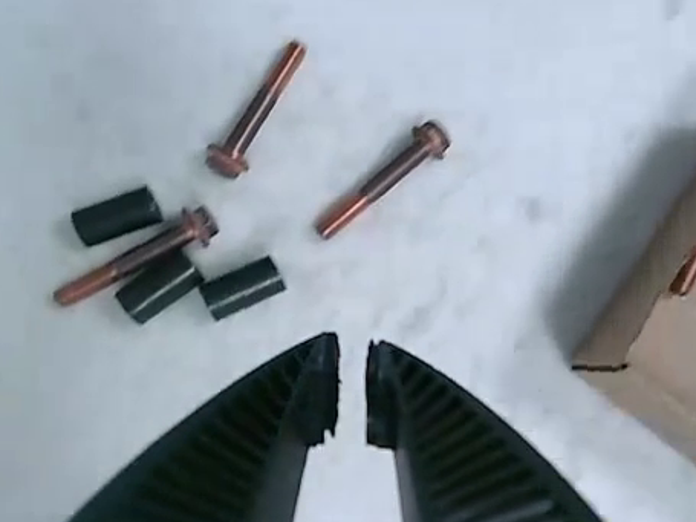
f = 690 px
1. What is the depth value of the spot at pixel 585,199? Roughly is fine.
Estimated at 32 cm.
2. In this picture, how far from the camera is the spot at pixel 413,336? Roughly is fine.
Its depth is about 31 cm.
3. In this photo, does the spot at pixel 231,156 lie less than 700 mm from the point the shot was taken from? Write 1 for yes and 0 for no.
1
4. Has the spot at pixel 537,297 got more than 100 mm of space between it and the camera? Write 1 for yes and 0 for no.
1
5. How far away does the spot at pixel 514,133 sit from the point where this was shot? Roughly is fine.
Somewhere near 32 cm.
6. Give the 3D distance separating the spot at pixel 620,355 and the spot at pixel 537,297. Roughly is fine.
Straight line: 5 cm.
